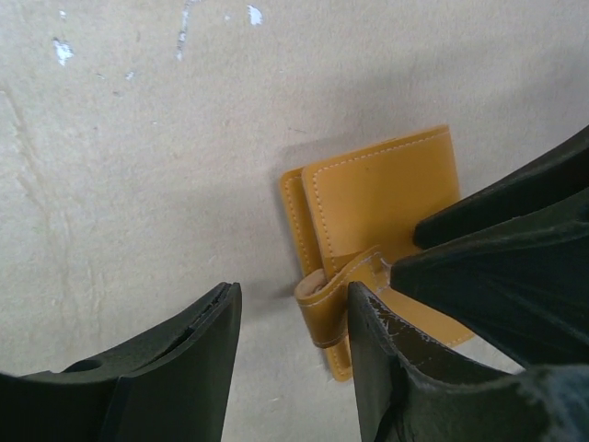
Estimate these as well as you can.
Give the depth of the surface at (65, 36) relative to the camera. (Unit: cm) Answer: around 14.3 cm
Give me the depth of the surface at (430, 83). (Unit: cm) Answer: around 17.7 cm
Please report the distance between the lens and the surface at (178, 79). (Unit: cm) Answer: around 15.4 cm
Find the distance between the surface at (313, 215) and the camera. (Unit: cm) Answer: around 16.0 cm
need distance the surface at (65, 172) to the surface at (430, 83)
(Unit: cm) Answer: around 15.6 cm
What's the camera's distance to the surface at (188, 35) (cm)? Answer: around 15.2 cm
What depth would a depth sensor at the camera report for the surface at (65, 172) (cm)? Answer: around 15.1 cm
